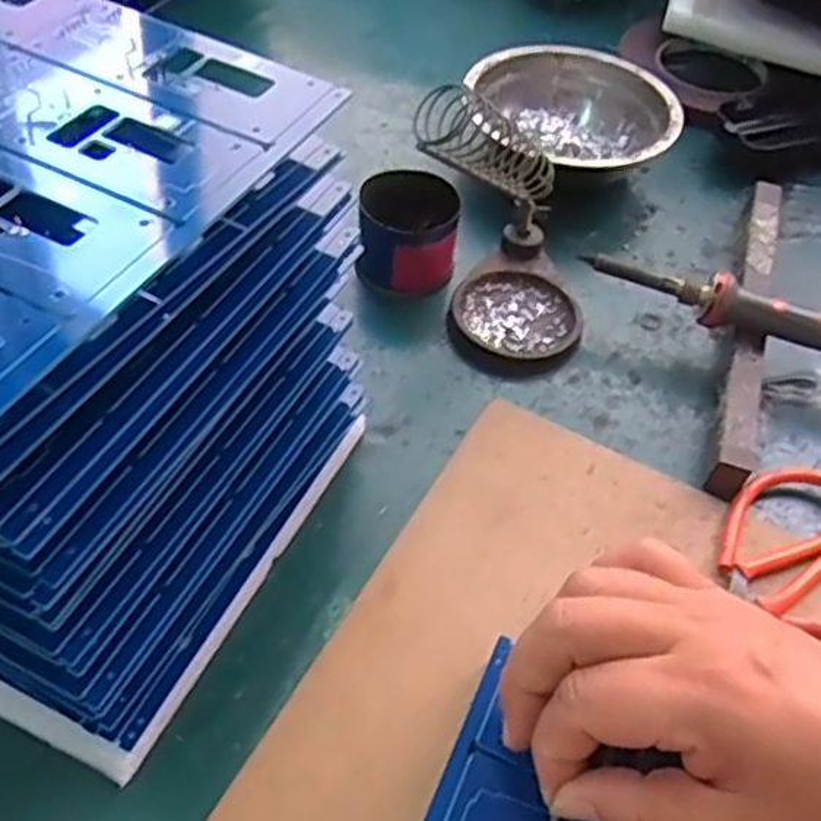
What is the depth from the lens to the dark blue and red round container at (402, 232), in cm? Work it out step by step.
Edge pixels: (410, 169), (410, 296)
Real span across the line of sight ≈ 6.6 cm
Span in pixels = 296 - 169 = 127 px
Focal length ≈ 820 px
Depth = focal length * real span / span in pixels = 820 * 6.6 / 127 = 42.6 cm
